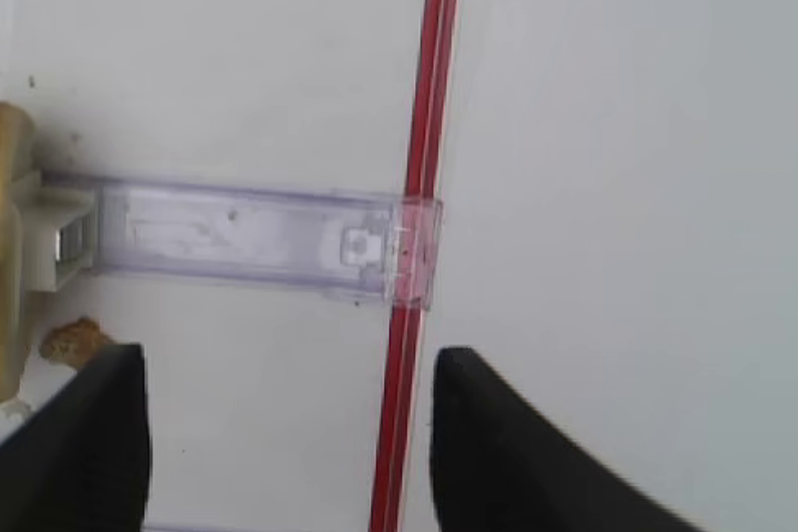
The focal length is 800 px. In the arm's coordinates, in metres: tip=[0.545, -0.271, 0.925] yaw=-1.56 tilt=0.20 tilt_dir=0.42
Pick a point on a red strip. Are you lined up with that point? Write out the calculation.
Red strip: at (398, 368)
Spot straight below the gripper: (324, 195)
Gap right in the picture ~ 0.026 m
Gap up in the picture ~ -0.062 m
Picture right, in the arm's axes = (cos(yaw), sin(yaw)) = (cos(-1.56), sin(-1.56)) = (0.011, -1.000)
Picture up, in the arm's axes = (-sin(yaw), cos(yaw)) = (1.000, 0.011)
Move = gap right * picture right + gap up * picture up = 0.026 * (0.011, -1.000) + (-0.062) * (1.000, 0.011) = (-0.062, -0.027) m
Target = tip + move = (0.545, -0.271) + (-0.062, -0.027) = (0.483, -0.298) m
Length of the move = sqrt((-0.062)**2 + (-0.027)**2) = 0.068 m
Lined up (within 0.02 m)? 0.068 >= 0.02, so no
